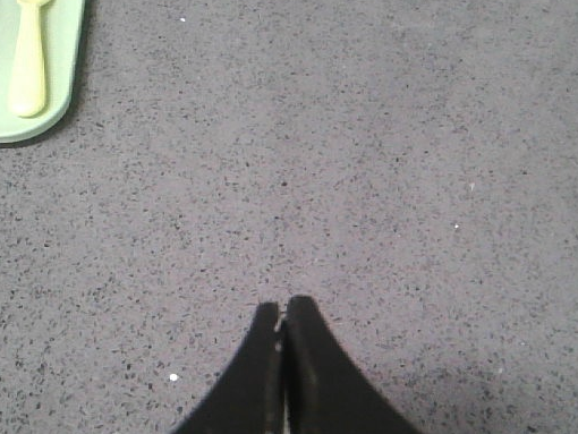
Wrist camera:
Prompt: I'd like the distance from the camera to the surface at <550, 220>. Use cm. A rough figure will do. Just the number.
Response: 33

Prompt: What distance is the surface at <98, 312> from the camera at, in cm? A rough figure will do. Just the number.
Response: 29

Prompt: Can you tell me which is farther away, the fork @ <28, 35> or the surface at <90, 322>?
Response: fork @ <28, 35>

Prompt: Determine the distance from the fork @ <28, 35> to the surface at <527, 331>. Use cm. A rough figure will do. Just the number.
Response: 37

